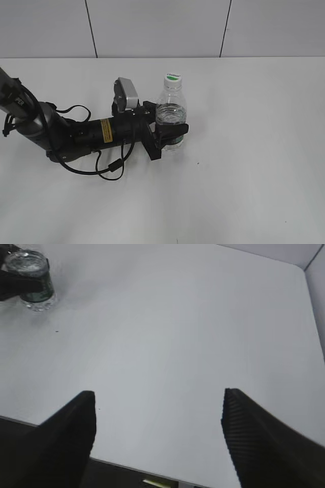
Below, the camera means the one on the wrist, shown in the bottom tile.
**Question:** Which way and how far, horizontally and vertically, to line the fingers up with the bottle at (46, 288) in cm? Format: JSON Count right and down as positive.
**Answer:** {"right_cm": -19.0, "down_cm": -0.1}

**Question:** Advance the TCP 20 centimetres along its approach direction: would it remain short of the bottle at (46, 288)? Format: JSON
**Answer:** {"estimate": true}

